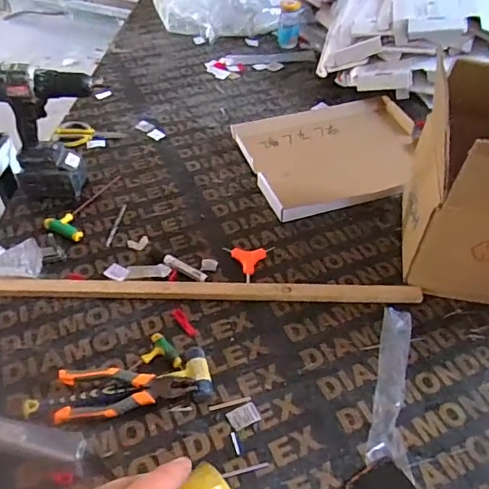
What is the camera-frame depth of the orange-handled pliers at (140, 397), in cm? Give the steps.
Edges: (54, 422), (192, 378)
Real size across the view: about 20.4 cm
Size in pixels = sqrt((192 - 54)^2 + (422 - 378)^2) = 145 px
Focal length: about 480 px
Distance from the camera = focal length * real size / size in pixels = 480 * 20.4 / 145 = 67.5 cm
